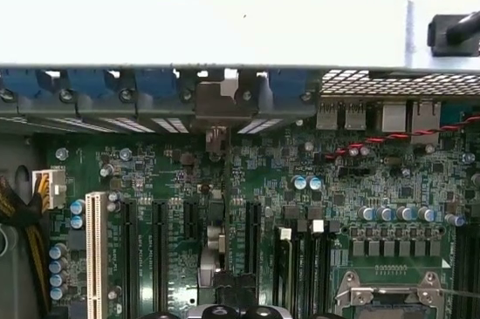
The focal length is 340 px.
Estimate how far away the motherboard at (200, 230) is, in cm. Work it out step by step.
True span ≈ 27.5 cm
Opposite edges: (50, 226), (457, 238)
Span in pixels = √((457 − 50)² + (238 − 226)²) = 407 px
Distance from the camera = focal length × true span / span in pixels = 340 × 27.5 / 407 = 23.0 cm
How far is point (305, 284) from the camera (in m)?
0.229
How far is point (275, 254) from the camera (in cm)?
22.9
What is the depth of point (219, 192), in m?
0.226
